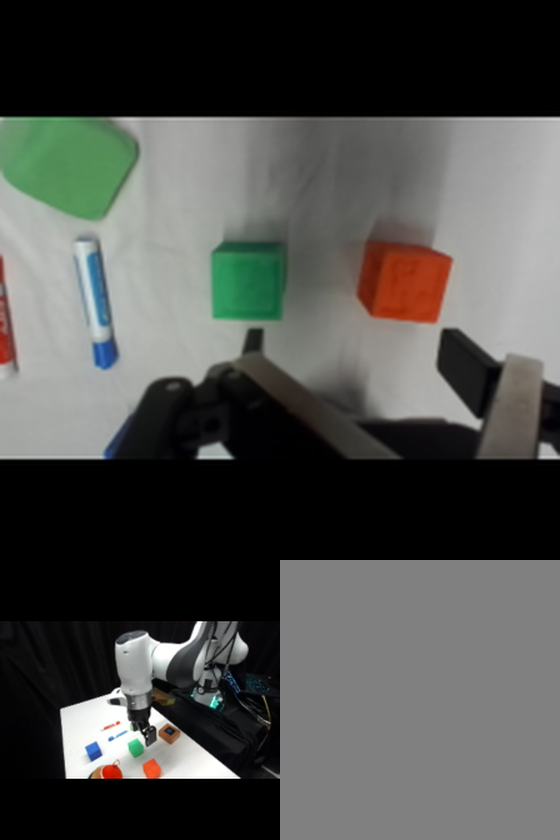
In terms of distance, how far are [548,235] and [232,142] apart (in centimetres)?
29.0

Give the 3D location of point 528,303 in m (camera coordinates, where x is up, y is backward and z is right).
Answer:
(-0.022, -0.308, 0.237)

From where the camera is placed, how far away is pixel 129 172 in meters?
0.281

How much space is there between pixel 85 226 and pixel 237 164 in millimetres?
143

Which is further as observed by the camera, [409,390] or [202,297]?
[409,390]

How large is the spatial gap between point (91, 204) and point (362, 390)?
0.298 m

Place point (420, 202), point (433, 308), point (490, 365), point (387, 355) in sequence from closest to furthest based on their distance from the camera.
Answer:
point (490, 365) → point (433, 308) → point (420, 202) → point (387, 355)

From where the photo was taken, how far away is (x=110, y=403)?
331mm

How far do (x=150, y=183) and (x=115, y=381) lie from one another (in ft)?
0.642

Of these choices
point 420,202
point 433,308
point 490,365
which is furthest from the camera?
point 420,202

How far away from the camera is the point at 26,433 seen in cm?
34.0

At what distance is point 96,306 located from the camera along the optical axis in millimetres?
293

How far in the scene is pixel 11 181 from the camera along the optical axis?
0.241 m

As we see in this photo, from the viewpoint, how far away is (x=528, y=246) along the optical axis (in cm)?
29.6

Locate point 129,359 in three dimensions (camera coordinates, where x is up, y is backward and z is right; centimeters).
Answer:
(-7.9, -32.1, -14.7)

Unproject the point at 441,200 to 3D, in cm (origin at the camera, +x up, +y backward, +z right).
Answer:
(7.0, -28.6, 14.1)

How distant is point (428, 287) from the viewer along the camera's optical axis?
0.811 feet

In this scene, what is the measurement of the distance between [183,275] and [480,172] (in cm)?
27.4

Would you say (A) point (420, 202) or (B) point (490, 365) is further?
(A) point (420, 202)

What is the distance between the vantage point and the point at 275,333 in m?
0.314

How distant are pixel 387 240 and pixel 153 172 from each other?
210 mm

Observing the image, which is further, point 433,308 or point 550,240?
point 550,240

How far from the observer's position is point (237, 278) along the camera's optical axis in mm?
252
